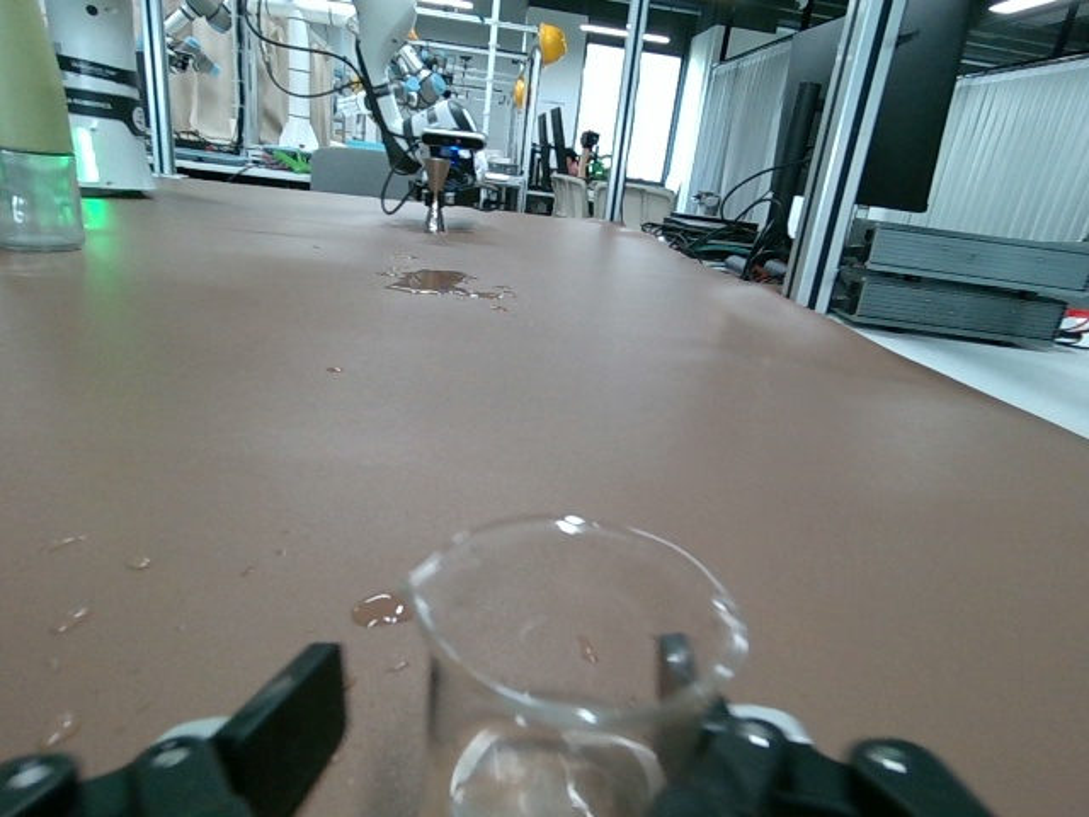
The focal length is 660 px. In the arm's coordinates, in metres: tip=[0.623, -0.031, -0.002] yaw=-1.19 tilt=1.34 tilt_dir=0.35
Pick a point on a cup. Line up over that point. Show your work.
Cup: at (569, 657)
Spot straight below the gripper: (502, 673)
Gap right in the picture ≈ 0.018 m
Gap up in the picture ≈ 0.007 m
Picture right, in the arm's axes = (cos(yaw), sin(yaw)) = (cos(-1.19), sin(-1.19)) = (0.372, -0.928)
Picture up, in the arm's axes = (-sin(yaw), cos(yaw)) = (0.928, 0.372)
Move = gap right · picture right + gap up · picture up = 0.018 · (0.372, -0.928) + 0.007 · (0.928, 0.372) = (0.013, -0.014) m
Target = tip + move = (0.623, -0.031) + (0.013, -0.014) = (0.636, -0.045) m
Length of the move = √(0.013² + (-0.014)²) = 0.019 m
Already lined up (within 0.02 m)? 0.019 < 0.02, so yes
